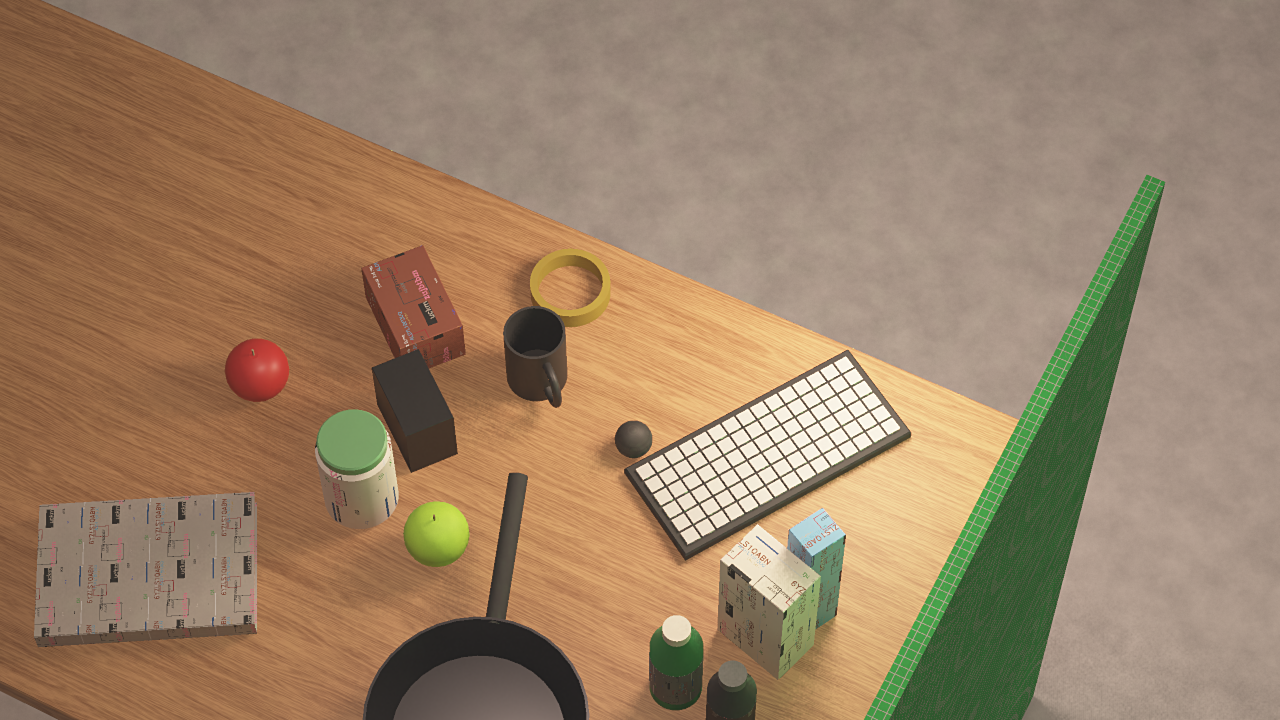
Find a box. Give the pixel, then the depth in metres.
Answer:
(415, 410), 3.316 metres

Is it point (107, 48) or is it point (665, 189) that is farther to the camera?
point (665, 189)

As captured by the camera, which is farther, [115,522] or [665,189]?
[665,189]

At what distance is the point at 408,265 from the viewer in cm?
343.8

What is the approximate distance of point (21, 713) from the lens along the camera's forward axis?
12.968 ft

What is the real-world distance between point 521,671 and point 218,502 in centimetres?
39.3

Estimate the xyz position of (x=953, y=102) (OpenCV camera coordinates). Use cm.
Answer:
(46.7, -38.4, 446.5)

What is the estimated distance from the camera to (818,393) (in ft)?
11.16

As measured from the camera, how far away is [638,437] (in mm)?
3347

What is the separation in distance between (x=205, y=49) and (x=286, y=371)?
1.25m

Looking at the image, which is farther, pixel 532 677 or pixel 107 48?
pixel 107 48

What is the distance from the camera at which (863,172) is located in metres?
4.40

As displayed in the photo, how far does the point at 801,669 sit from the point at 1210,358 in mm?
1221

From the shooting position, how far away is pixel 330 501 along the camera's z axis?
3.30 meters

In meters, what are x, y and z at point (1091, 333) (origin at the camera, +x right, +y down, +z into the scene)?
(0.434, -0.025, 2.881)

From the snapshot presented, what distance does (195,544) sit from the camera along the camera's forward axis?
3.30 meters

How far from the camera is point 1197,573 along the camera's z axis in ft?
13.30

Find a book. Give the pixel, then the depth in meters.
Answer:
[146, 569], 3.280 meters

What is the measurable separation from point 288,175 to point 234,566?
539mm
